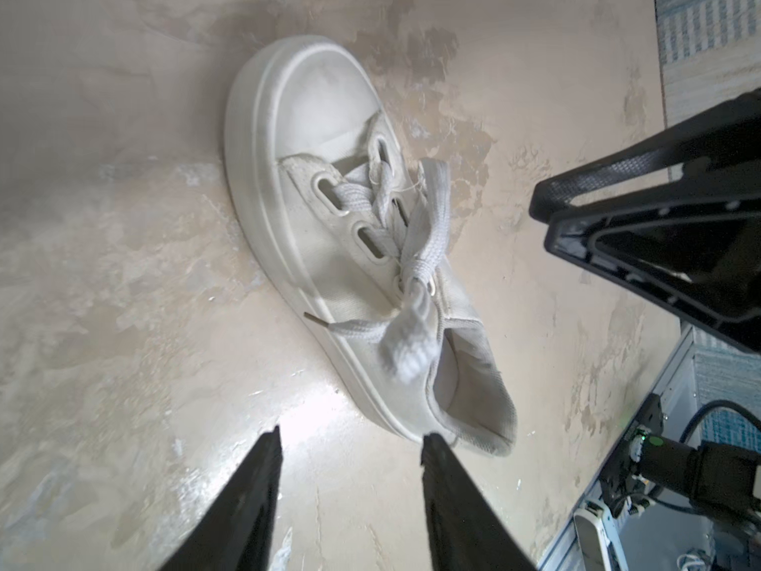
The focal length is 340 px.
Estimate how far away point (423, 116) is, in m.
0.266
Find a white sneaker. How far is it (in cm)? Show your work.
Location: (345, 228)
Endpoints: (299, 36), (411, 438)
Size in pixels = sqrt((411 - 299)**2 + (438 - 36)**2) = 417 px
Actual size ~ 22.1 cm
Distance from the camera = focal length * actual size / size in pixels = 340 * 22.1 / 417 = 18.0 cm
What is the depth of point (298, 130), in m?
0.161
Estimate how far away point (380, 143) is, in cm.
18.3
